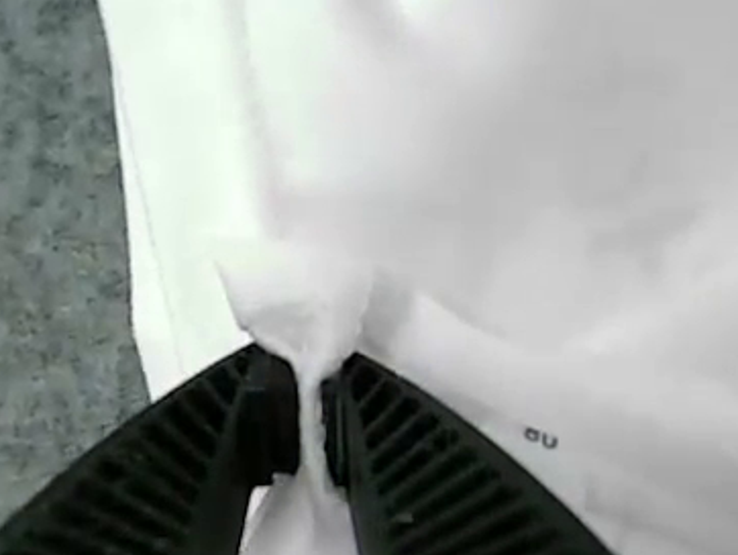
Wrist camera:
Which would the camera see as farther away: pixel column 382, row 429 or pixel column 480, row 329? Pixel column 480, row 329
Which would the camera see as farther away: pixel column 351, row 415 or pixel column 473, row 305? Pixel column 473, row 305
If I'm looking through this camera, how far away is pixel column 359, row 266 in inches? 5.3 inches
